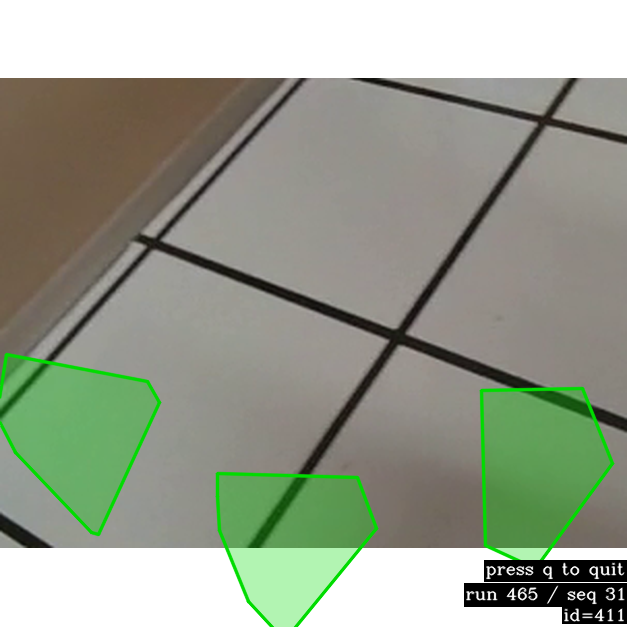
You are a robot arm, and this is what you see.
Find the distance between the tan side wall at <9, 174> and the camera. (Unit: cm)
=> ~31.7 cm
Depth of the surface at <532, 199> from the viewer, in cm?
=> ~26.1 cm
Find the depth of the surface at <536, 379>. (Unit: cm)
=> ~21.9 cm
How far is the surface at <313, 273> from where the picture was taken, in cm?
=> ~26.6 cm
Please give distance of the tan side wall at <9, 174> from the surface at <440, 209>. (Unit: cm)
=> ~15.9 cm
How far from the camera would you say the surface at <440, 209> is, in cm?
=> ~26.9 cm
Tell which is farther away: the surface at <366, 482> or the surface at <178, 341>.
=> the surface at <178, 341>
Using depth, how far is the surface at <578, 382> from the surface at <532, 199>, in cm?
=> ~7.2 cm
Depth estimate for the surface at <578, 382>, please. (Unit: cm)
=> ~21.5 cm
